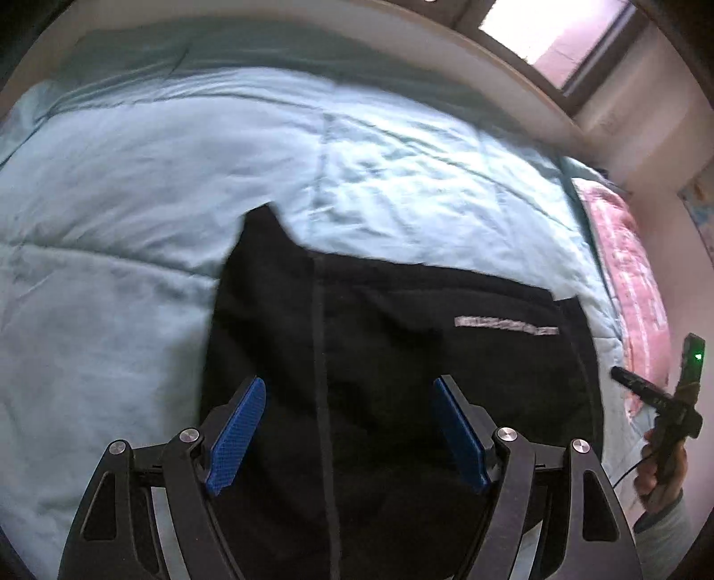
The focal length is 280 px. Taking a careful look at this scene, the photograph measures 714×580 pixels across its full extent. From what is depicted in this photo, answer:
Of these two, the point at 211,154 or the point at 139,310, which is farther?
the point at 211,154

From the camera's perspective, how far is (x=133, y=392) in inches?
6.92

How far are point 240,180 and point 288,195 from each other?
64 mm

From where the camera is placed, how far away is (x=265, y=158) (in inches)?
12.39

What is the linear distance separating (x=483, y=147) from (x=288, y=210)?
1.821 feet

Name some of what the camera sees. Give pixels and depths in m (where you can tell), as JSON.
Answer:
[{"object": "black folded garment", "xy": [401, 379]}, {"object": "window", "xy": [557, 40]}, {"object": "light blue quilt", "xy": [178, 200], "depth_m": 0.253}]

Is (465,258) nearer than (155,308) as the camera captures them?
No

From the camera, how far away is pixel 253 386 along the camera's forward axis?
0.348 feet

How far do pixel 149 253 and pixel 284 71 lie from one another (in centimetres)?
48.2

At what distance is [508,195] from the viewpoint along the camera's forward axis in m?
0.52

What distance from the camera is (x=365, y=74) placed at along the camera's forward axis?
478mm

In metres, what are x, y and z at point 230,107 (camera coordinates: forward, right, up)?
(0.328, -0.196, 0.314)

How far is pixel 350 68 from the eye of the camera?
46.4cm

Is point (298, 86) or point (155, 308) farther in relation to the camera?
point (298, 86)

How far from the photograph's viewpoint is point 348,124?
0.39m

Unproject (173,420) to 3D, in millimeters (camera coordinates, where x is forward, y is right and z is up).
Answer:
(183, -153, -102)

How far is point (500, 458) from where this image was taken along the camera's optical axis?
62 mm

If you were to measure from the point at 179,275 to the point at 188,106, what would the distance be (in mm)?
318
